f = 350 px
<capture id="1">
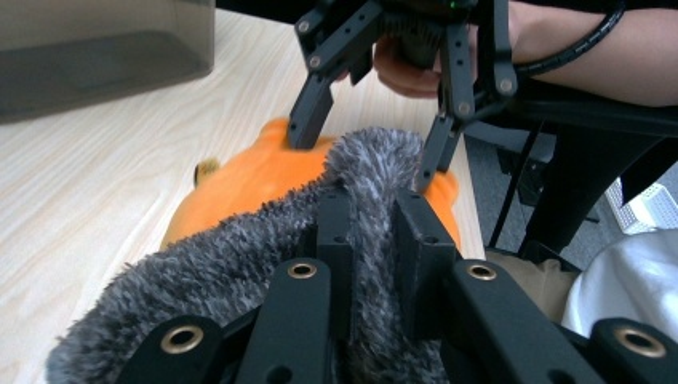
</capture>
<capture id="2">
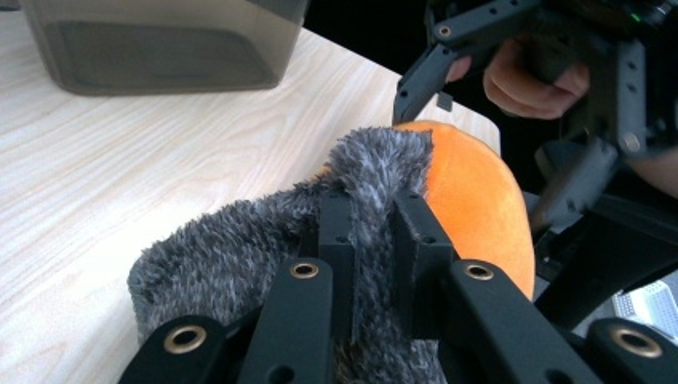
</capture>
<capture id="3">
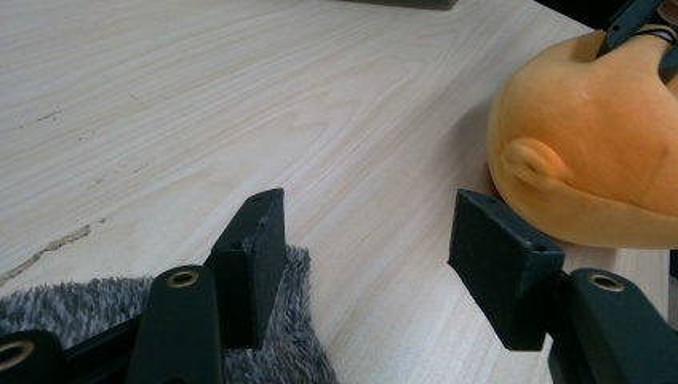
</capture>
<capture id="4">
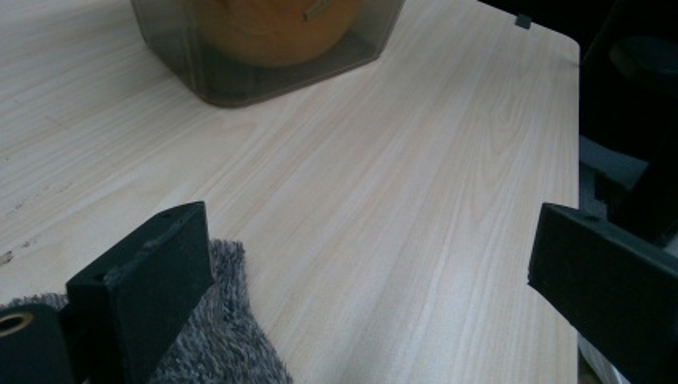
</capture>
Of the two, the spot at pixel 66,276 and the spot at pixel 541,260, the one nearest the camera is the spot at pixel 541,260.
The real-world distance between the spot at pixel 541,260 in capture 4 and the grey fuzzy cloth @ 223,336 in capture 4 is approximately 12.1 centimeters.
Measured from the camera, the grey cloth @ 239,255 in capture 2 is 11.2 centimeters away.
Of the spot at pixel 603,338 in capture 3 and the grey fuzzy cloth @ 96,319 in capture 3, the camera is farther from the grey fuzzy cloth @ 96,319 in capture 3.
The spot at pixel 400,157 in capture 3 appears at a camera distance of 23.6 centimeters.
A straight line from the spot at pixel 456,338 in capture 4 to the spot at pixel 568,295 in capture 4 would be 11.3 centimeters long.
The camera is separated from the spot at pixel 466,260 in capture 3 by 9.3 centimeters.
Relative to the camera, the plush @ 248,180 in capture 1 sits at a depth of 14.2 centimeters.
